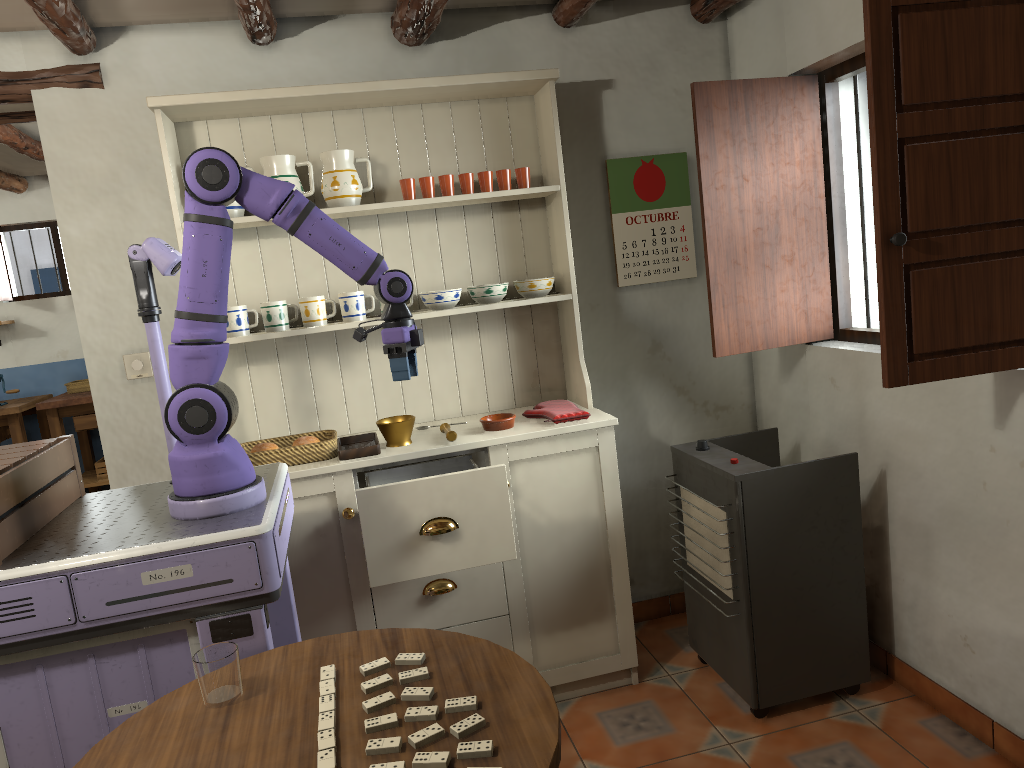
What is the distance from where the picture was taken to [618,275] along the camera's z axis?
277.1 cm

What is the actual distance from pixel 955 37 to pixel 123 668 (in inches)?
80.34

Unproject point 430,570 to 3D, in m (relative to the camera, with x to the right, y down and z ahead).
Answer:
(-0.213, 0.486, 2.059)

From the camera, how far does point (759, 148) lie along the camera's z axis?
95.22 inches

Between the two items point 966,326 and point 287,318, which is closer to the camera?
point 966,326

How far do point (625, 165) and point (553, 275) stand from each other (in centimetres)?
45.6

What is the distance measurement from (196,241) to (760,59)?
195.2 centimetres

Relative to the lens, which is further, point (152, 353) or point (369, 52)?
point (369, 52)

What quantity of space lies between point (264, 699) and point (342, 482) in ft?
3.207

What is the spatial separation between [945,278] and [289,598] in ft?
5.566

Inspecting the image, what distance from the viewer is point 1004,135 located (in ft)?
5.436

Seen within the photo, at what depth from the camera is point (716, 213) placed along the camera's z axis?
94.48 inches

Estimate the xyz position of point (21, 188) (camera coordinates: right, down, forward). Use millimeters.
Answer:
(-3471, -1383, 5584)

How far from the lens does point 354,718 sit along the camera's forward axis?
1197 millimetres

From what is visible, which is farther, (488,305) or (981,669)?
(488,305)

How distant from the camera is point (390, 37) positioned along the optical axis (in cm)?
252.7

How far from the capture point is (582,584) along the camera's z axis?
8.001ft

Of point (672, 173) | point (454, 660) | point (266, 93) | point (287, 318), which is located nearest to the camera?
point (454, 660)

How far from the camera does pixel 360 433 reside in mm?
2630

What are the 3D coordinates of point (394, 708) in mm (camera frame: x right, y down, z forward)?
(-180, 498, 1211)

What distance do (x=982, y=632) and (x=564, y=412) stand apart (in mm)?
1242

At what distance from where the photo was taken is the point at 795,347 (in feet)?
8.693

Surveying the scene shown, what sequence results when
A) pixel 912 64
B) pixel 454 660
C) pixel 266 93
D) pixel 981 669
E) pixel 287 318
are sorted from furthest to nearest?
pixel 287 318
pixel 266 93
pixel 981 669
pixel 912 64
pixel 454 660
